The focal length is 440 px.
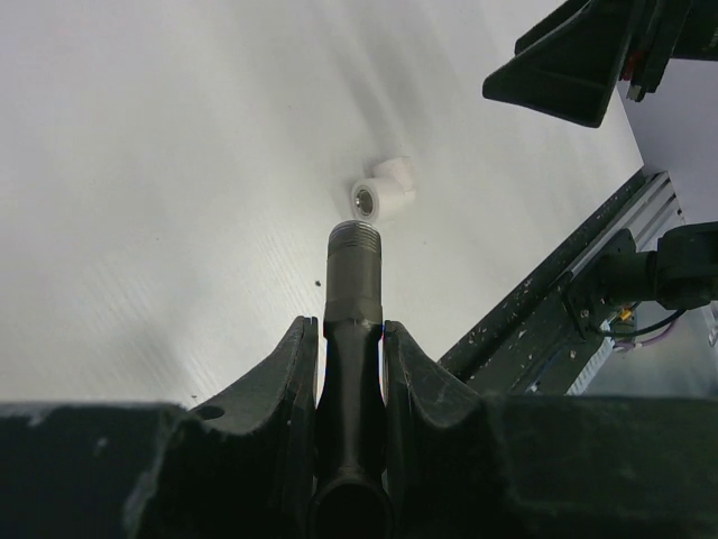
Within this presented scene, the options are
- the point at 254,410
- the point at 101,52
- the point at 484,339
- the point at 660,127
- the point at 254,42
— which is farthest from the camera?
the point at 660,127

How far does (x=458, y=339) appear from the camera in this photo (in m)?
0.430

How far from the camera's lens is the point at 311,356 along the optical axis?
0.388 ft

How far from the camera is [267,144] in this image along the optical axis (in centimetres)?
34.0

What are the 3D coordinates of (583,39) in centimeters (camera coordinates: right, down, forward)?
(12.6, -13.0, 24.4)

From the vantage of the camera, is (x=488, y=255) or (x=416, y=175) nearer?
(x=416, y=175)

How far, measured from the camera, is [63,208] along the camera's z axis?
260 mm

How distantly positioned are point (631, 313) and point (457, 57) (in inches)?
16.62

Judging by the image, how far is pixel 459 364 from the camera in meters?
0.431

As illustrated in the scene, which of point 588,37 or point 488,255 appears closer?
point 588,37

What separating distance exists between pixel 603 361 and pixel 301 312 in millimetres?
432

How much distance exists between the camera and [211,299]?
0.994 feet

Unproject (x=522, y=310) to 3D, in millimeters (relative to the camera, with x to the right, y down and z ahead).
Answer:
(183, 43, 497)

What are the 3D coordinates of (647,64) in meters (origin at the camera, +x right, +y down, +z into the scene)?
(0.167, -0.120, 0.253)

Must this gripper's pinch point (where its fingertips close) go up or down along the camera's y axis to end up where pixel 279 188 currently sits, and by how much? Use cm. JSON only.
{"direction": "up", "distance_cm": 8.3}

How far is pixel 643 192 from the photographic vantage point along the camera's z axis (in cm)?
70.4

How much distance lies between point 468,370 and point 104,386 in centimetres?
31.5

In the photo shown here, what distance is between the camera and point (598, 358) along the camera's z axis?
0.559 m

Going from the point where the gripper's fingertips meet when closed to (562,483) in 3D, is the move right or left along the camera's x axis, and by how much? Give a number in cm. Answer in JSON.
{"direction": "right", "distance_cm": 1.7}

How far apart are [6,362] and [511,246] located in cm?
44.9

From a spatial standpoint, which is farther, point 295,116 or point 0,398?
point 295,116

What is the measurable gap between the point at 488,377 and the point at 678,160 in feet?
1.858

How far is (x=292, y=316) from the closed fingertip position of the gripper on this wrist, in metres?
0.192

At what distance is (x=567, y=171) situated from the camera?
1.888ft

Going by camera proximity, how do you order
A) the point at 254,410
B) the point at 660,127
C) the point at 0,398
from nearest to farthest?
the point at 254,410, the point at 0,398, the point at 660,127

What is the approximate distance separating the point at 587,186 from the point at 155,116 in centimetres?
54.4

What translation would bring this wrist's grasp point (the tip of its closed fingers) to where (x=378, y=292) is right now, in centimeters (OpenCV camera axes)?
(1.0, -1.1, 0.3)
